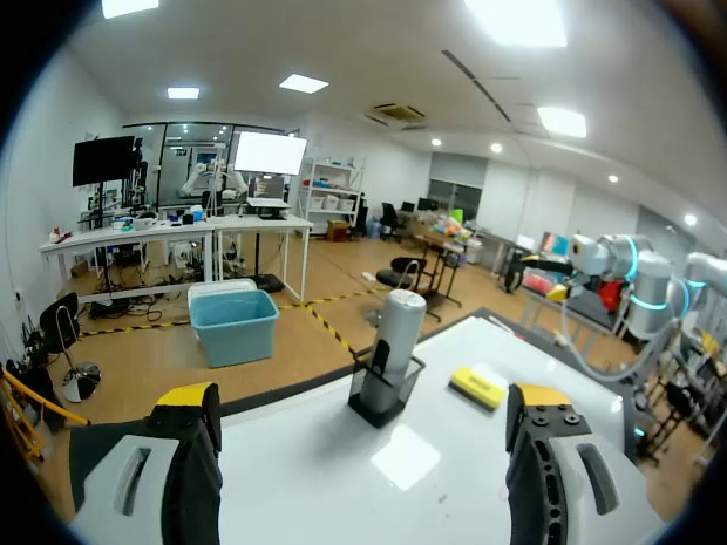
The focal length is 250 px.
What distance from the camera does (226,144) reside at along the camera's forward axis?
13.814 ft

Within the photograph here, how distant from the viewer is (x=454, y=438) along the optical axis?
29.8cm

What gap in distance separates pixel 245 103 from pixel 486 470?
542.8cm

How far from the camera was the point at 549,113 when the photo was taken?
6.004 ft

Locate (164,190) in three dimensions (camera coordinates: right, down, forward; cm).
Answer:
(-416.6, -176.5, 376.2)

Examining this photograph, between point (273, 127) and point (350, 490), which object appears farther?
point (273, 127)

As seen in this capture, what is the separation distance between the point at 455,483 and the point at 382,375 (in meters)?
0.19

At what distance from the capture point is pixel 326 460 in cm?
24.6

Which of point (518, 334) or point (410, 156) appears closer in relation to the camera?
point (518, 334)

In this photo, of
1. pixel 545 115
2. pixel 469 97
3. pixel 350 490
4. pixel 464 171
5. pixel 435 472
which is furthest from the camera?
pixel 464 171

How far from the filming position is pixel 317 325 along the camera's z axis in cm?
195.1

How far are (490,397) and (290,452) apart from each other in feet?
1.10

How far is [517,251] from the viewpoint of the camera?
4.05 meters

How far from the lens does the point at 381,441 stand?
0.29 metres

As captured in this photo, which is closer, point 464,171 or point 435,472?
point 435,472

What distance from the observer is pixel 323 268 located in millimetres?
3184

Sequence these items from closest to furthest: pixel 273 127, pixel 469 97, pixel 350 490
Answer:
pixel 350 490, pixel 469 97, pixel 273 127

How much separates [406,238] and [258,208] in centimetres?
412.9

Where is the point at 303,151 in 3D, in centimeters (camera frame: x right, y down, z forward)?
(-54.7, -109.7, 201.9)

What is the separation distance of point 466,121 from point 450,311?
2999 mm

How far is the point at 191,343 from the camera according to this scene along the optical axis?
1.35 meters

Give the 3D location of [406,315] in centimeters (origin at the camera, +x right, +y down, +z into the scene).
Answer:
(4.7, 4.8, 26.9)

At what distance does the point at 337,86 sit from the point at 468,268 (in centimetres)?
400.9
